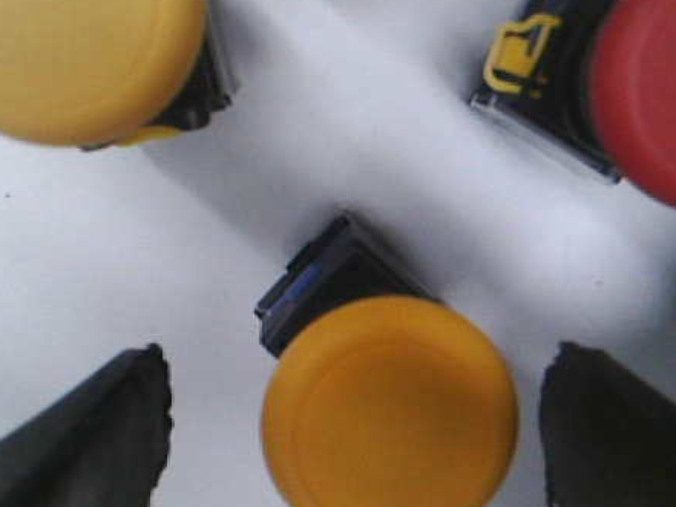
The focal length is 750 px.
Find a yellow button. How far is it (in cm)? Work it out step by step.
Location: (391, 415)
Edge pixels: (262, 421), (517, 421)
Size in the image = 517 − 262 = 255 px
Physical size ≈ 3.7 cm
Depth = focal length × physical size / size in the image = 750 × 3.7 / 255 = 10.9 cm
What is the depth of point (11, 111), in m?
0.097
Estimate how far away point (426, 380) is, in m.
0.108
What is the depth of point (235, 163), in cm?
17.5
